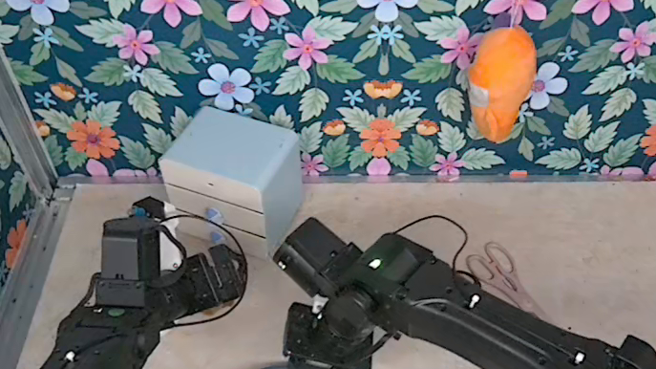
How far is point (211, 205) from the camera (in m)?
1.06
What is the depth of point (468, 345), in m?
0.59
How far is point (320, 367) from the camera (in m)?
0.78
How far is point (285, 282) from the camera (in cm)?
72.2
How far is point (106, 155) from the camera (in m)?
1.22
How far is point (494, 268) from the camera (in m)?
1.11
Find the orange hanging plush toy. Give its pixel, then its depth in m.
(502, 83), 0.988 m
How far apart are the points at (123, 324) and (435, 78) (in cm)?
67.4
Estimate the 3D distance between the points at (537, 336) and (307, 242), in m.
0.24
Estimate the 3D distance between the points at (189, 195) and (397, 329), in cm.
53.7
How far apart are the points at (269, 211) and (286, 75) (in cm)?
23.1
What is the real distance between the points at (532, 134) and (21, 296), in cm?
88.4
